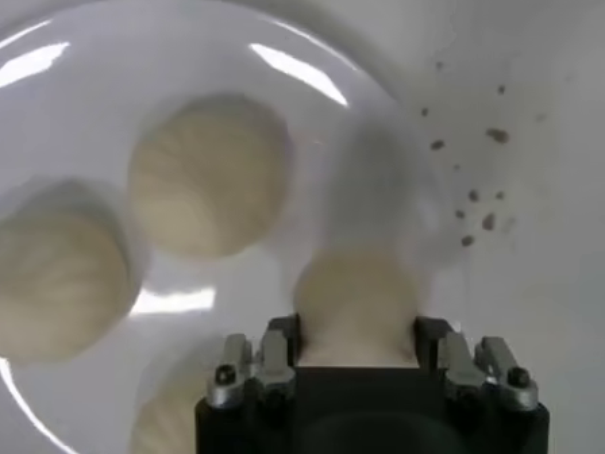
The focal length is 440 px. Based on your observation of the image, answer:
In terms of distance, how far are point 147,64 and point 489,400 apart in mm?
232

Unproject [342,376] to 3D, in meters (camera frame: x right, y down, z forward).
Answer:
(0.015, 0.054, 0.160)

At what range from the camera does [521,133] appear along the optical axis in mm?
278

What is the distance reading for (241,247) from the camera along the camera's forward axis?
0.245 metres

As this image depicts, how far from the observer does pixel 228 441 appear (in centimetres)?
13.3

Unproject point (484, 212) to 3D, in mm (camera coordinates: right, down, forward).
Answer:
(119, -9, 281)

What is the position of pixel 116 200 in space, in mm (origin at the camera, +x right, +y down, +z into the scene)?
(-105, -15, 260)

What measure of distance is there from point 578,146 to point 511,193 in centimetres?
5.7

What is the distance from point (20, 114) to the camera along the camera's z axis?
0.244 meters

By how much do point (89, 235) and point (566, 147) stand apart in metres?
0.295

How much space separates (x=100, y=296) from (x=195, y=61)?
13.4 centimetres

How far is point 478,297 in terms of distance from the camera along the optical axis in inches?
11.20

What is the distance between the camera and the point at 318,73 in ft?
0.811

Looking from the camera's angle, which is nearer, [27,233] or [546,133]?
[27,233]

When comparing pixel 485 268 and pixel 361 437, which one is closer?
pixel 361 437

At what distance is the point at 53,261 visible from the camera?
0.224 m

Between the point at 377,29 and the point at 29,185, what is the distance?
0.724 feet

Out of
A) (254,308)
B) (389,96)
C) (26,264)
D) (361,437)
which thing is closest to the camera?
(361,437)

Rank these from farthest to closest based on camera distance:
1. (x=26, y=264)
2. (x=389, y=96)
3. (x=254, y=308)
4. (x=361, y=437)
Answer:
(x=254, y=308) → (x=389, y=96) → (x=26, y=264) → (x=361, y=437)

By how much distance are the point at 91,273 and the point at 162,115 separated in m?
0.094

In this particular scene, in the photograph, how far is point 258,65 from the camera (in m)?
0.248

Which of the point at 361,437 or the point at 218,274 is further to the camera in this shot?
the point at 218,274

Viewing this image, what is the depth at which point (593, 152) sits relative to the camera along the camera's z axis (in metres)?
0.281
